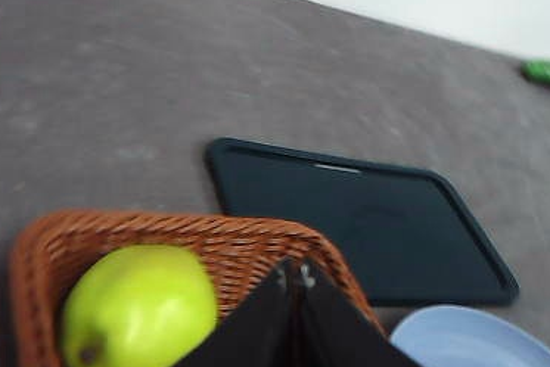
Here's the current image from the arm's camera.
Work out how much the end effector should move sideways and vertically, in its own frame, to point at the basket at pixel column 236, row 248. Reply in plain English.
You'd move 1.4 inches left and 5.0 inches down.
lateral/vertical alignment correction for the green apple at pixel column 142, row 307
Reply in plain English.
Correction is 2.7 inches left and 4.0 inches down.
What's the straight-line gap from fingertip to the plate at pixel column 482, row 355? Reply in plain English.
Approximately 16.5 inches.
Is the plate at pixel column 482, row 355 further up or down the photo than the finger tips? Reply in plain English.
The plate at pixel column 482, row 355 is further down in the photo.
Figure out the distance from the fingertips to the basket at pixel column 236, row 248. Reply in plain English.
The gap is 10.9 inches.
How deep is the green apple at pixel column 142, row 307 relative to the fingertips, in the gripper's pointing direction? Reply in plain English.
Approx. 5.5 inches.
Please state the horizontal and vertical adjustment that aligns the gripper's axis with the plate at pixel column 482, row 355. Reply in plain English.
You'd move 5.5 inches right and 9.9 inches down.
